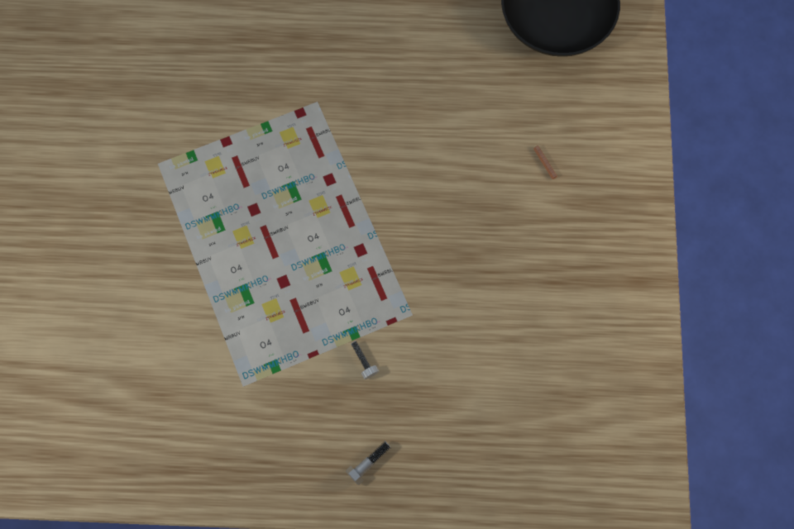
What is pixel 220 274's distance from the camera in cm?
105.4

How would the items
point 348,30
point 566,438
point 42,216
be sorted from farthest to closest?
point 348,30, point 42,216, point 566,438

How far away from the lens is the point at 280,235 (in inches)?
42.03

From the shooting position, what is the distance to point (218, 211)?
107.7 centimetres

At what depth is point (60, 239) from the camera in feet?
3.50

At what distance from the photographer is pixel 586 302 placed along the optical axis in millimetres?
1043

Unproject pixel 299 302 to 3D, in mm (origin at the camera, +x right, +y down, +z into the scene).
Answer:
(-113, 44, 1045)

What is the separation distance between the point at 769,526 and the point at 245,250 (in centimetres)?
123.6

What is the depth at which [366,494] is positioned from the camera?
98.3 centimetres

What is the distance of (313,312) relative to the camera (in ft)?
3.42

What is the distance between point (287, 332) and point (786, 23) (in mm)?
1559

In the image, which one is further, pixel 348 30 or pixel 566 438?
pixel 348 30

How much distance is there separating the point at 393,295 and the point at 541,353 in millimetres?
183

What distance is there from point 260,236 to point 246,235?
0.056ft

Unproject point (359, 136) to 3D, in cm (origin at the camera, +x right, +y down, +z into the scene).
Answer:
(-4.6, -15.7, 110.3)

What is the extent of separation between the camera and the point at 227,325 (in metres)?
1.04

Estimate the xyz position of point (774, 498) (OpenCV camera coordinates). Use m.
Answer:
(0.735, 0.455, 1.746)

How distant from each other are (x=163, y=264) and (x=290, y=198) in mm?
169

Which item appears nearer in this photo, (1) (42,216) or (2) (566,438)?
(2) (566,438)

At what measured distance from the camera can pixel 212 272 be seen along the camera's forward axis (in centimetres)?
105.5

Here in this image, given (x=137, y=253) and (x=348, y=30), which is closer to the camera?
(x=137, y=253)

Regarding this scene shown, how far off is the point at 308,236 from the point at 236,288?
105mm

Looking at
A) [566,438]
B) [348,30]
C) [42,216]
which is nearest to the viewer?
[566,438]
